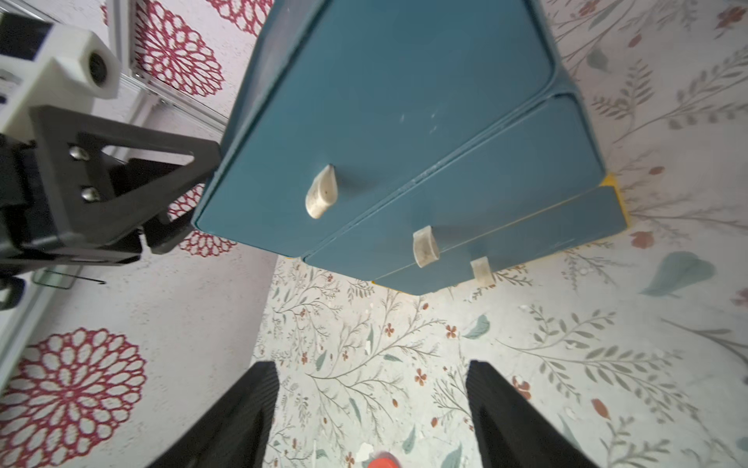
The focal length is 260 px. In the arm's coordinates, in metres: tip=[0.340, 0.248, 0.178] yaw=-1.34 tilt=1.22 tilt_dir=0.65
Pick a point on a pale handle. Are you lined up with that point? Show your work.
Pale handle: at (321, 192)
Going straight down, the gripper lands at: (545, 394)
Offset right in the picture ≈ -0.001 m
Offset up in the picture ≈ 0.066 m
Picture right, in the arm's axes = (cos(yaw), sin(yaw)) = (cos(-1.34), sin(-1.34)) = (0.229, -0.973)
Picture up, in the arm's axes = (-sin(yaw), cos(yaw)) = (0.973, 0.229)
Move = offset right · picture right + offset up · picture up = -0.001 · (0.229, -0.973) + 0.066 · (0.973, 0.229) = (0.064, 0.016) m
Goal = tip + move = (0.340, 0.248) + (0.064, 0.016) = (0.404, 0.264) m
Distance to move = √(0.064² + 0.016²) = 0.066 m
Lined up (within 0.02 m)? 0.066 ≥ 0.02, so no
